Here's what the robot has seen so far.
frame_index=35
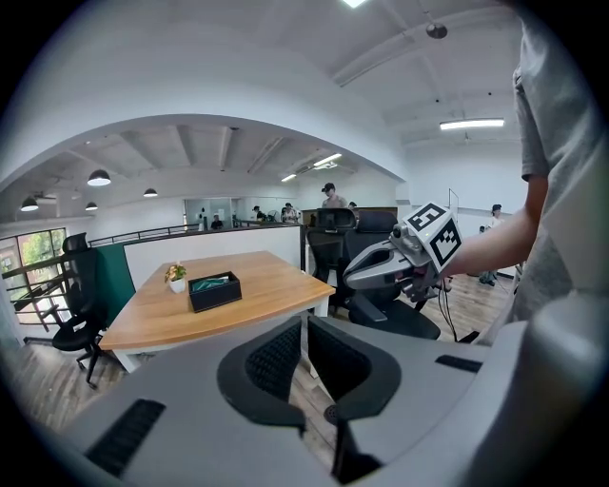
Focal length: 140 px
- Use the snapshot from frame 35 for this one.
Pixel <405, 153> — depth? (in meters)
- That's 3.10 m.
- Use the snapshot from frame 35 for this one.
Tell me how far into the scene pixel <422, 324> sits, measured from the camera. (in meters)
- It's about 0.71 m away.
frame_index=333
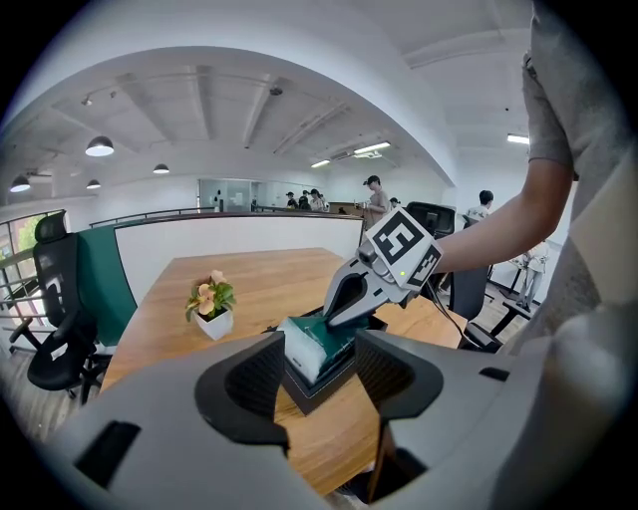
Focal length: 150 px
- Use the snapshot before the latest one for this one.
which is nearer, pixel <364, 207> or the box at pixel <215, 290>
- The box at pixel <215, 290> is the nearer one.
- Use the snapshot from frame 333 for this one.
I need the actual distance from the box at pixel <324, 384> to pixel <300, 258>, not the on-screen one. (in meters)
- Somewhere around 0.75 m.
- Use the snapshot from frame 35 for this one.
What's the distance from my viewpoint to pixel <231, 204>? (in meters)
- 5.47 m from the camera.
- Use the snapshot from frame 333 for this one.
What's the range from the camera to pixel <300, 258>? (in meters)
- It's about 0.88 m away.
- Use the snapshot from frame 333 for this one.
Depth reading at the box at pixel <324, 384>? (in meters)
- The box at pixel <324, 384> sits about 0.16 m away.
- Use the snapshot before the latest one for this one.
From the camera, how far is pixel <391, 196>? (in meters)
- Estimated at 3.82 m.
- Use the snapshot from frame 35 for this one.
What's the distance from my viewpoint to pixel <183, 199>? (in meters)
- Roughly 4.52 m.
